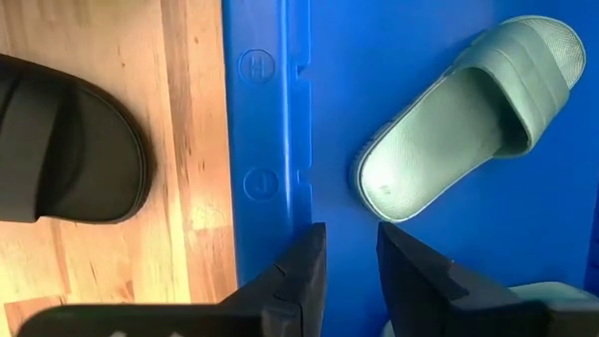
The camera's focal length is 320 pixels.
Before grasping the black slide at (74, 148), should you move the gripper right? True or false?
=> false
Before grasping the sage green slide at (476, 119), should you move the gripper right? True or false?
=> true
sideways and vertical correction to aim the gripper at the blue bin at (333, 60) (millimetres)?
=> 2mm to the left, 55mm up
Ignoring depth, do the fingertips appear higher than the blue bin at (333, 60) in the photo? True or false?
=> false
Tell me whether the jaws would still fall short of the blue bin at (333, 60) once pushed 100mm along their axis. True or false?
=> true
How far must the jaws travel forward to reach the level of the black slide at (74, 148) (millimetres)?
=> roughly 117mm
